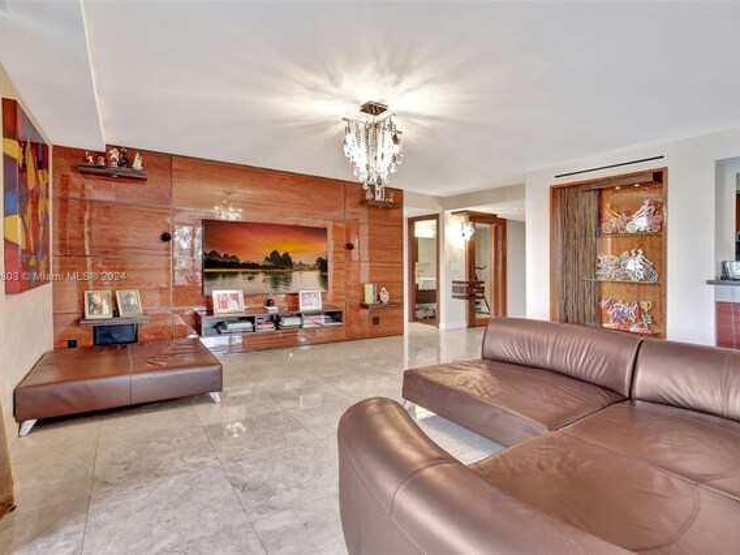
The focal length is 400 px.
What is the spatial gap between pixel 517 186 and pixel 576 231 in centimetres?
163

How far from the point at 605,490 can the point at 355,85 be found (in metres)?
2.94

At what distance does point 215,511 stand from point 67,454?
1.34m

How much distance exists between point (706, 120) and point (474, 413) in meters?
3.51

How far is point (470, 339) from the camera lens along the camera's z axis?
22.2 ft

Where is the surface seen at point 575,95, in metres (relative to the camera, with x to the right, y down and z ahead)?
(1.65, -1.46, 3.17)

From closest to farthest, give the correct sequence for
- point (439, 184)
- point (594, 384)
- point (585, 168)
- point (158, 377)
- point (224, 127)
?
point (594, 384), point (158, 377), point (224, 127), point (585, 168), point (439, 184)

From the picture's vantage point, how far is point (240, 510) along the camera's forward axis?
202 centimetres

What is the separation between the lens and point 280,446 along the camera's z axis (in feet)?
8.95

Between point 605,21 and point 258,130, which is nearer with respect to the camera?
point 605,21

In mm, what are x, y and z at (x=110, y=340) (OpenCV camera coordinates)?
(-3011, 732, 4689)

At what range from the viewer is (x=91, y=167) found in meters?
4.52

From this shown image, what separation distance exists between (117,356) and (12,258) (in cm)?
126

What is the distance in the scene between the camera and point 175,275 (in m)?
5.21

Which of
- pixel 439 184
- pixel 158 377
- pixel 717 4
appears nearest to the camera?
pixel 717 4

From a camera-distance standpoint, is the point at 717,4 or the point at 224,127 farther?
the point at 224,127

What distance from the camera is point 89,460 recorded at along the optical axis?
8.32 ft

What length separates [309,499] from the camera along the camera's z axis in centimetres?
210

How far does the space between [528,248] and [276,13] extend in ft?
14.5

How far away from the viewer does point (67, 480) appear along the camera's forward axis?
90.9 inches

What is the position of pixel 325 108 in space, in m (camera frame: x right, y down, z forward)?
(-0.39, -1.49, 3.53)

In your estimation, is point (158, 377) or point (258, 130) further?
point (258, 130)

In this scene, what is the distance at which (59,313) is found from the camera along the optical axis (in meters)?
4.50
